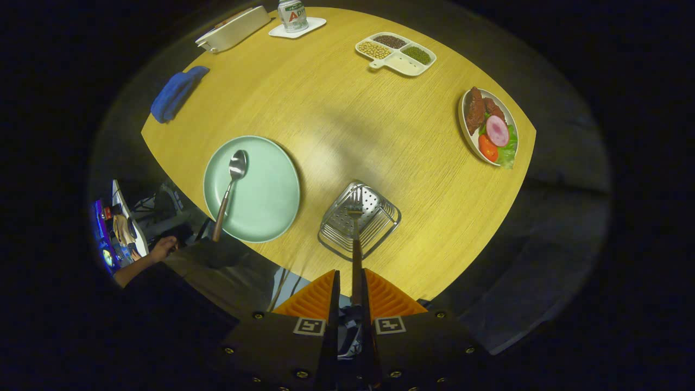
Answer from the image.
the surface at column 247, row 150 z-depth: 0.278 meters
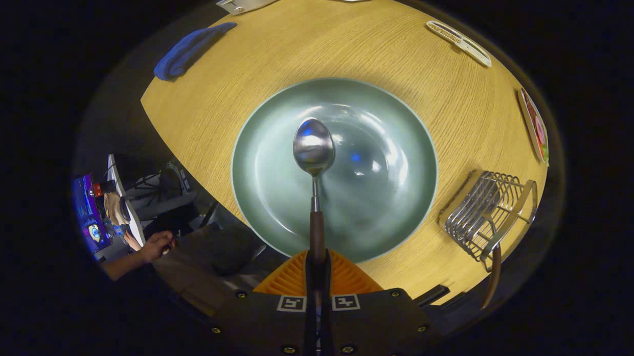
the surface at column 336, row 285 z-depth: 0.081 meters
